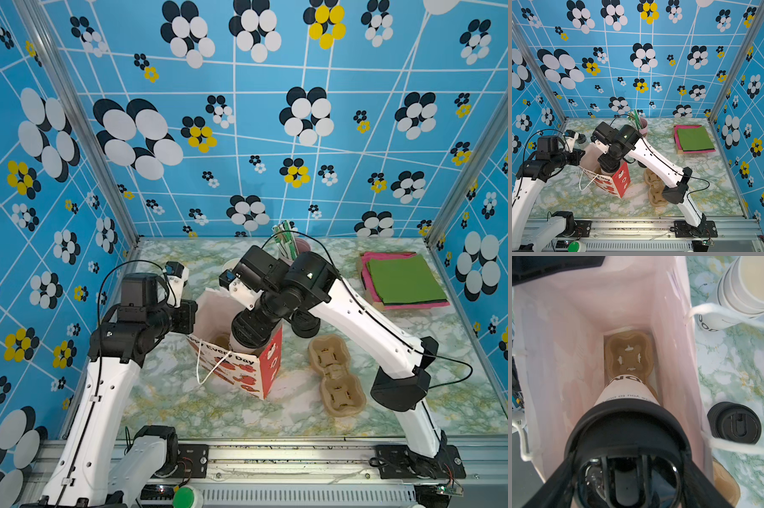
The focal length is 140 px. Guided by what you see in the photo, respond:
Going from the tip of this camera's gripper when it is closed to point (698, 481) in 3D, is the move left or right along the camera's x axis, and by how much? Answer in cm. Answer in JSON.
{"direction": "right", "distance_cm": 3.6}

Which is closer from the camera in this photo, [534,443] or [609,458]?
[609,458]

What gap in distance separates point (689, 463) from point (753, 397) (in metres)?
0.371

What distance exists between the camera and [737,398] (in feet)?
1.174

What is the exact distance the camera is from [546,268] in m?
0.092

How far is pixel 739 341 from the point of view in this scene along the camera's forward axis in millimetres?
351

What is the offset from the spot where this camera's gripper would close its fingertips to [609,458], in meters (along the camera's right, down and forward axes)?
(-0.004, -0.015, -0.030)

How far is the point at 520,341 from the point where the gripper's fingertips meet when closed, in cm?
11.2

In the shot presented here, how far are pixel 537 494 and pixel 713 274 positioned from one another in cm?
45.8

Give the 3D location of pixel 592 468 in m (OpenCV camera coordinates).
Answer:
(-0.022, 0.039, 0.067)

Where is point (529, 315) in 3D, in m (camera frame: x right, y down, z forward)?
(-0.091, -0.053, 0.109)

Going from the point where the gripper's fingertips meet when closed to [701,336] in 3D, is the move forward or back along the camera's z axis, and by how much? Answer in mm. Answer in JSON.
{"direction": "forward", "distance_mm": 257}

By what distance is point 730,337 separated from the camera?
351 millimetres

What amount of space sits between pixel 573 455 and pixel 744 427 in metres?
0.344

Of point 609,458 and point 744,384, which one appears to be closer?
point 609,458

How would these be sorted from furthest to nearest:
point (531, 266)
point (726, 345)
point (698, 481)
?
point (726, 345), point (531, 266), point (698, 481)

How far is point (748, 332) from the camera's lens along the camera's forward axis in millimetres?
350

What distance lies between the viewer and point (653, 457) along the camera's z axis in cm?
6.8

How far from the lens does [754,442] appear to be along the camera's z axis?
0.308 meters

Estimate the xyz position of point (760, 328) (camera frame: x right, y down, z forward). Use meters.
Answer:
(0.279, -0.115, 0.350)

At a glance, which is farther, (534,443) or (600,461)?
(534,443)

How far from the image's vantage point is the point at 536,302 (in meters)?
0.115

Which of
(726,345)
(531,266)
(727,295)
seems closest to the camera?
(531,266)

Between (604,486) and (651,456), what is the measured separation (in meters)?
0.025

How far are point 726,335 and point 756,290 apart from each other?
16.7cm

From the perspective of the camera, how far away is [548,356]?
0.129 meters

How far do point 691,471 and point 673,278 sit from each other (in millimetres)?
116
